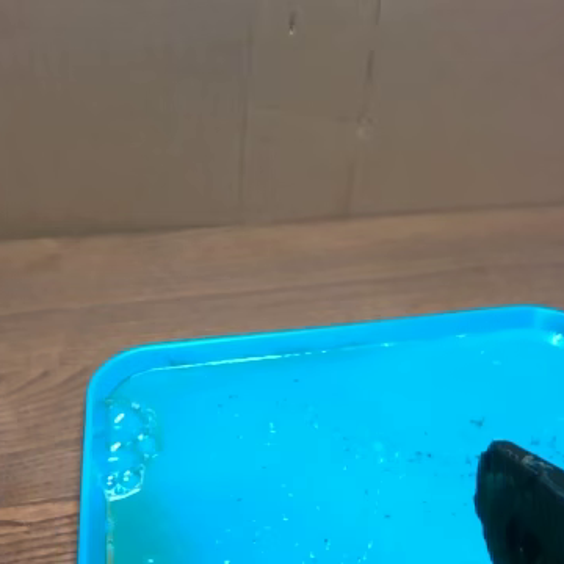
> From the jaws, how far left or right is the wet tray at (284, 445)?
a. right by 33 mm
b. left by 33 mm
a. right by 33 mm
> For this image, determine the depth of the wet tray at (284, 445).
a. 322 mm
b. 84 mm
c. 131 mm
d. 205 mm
a. 322 mm
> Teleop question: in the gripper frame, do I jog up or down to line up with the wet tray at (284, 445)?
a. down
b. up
a. down
